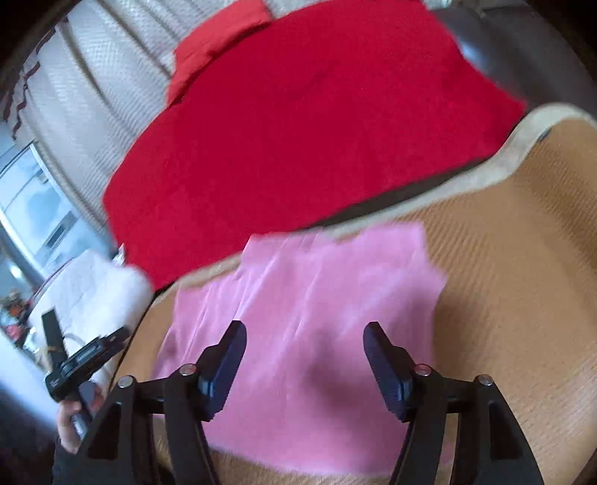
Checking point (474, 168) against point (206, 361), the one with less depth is point (206, 361).
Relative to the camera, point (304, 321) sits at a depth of 261 millimetres.
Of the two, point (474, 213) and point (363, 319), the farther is point (474, 213).
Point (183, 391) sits 67 millimetres from the camera.
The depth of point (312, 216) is 447 millimetres.
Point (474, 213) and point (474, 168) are 136 millimetres apart.
